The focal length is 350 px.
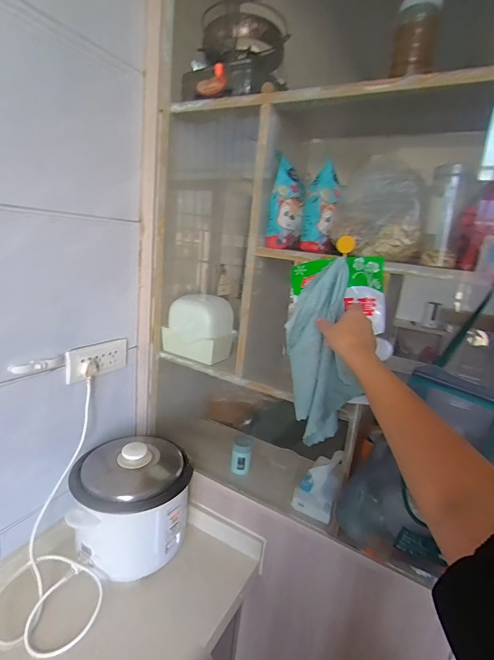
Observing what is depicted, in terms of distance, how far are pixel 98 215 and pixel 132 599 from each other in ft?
2.52

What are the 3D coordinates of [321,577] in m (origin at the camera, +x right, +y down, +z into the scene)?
(0.159, 0.531, 0.761)

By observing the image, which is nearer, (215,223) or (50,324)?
(50,324)

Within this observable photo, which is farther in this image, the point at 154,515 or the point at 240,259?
the point at 240,259

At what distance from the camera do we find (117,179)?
0.74 meters

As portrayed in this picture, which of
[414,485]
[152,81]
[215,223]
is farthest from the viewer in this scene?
[215,223]

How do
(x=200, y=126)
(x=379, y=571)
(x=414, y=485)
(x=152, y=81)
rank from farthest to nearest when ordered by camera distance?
(x=200, y=126)
(x=152, y=81)
(x=379, y=571)
(x=414, y=485)

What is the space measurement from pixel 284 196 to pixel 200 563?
0.80 meters

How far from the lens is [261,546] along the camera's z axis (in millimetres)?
802

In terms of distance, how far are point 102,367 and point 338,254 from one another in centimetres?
56.2

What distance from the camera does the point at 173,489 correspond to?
71.0 cm

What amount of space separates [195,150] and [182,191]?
0.453 feet

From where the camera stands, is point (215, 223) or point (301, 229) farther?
point (215, 223)

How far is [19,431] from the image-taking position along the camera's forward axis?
0.69m

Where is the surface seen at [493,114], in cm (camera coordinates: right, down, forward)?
(128.8, -112.1, 184.6)

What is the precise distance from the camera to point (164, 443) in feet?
2.76

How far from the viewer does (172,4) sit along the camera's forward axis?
27.42 inches

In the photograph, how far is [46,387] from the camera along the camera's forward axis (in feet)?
2.32

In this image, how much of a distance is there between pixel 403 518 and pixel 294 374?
10.75 inches

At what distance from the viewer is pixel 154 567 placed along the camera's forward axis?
71.3cm

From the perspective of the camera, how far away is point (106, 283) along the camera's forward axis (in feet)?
2.59

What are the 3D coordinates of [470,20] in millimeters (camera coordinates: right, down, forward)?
(558, -771, 882)

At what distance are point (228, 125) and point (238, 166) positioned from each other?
110 millimetres
